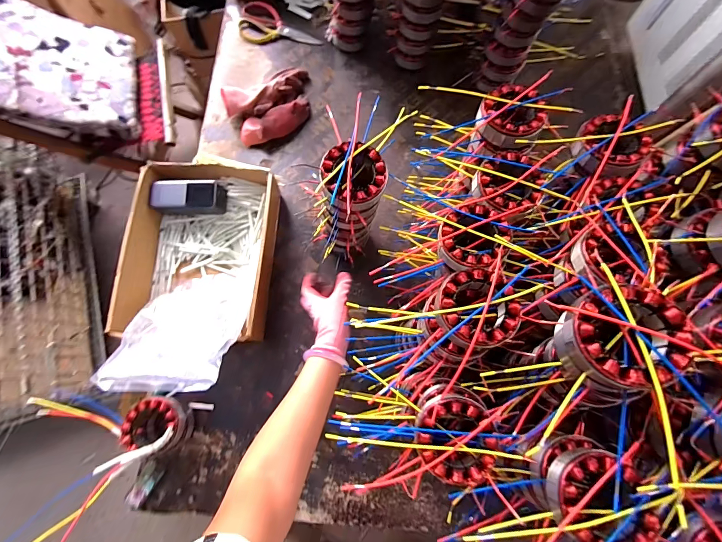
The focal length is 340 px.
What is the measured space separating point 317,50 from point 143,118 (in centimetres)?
58.7

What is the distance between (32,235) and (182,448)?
84.5cm

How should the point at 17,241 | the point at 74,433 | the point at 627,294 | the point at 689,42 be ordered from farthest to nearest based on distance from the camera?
the point at 74,433 > the point at 17,241 > the point at 689,42 > the point at 627,294

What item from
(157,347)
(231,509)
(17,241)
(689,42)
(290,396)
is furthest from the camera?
(17,241)

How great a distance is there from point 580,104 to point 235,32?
0.792 meters

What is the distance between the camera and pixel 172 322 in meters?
0.573

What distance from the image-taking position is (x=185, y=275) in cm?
66.5

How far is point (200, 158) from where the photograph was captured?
0.715 m

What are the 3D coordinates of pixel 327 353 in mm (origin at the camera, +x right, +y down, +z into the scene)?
(-49, 121, 501)

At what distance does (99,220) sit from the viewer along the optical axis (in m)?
1.310

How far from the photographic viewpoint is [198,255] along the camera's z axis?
0.669 metres

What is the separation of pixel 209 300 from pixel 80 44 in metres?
0.900

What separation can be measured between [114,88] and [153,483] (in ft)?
3.321

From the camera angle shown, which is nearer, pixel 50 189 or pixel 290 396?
pixel 290 396

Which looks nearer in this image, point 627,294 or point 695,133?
point 627,294

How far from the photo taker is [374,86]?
0.771m

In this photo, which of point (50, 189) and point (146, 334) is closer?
point (146, 334)

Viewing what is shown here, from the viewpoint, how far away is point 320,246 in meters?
0.691

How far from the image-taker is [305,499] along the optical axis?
0.581 m

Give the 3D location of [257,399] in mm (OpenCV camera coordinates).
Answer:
(-189, 233, 621)

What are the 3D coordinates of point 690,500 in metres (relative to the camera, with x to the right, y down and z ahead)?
(0.305, 0.212, 0.316)

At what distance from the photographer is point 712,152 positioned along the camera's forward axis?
43.7 cm

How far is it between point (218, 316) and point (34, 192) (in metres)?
0.914
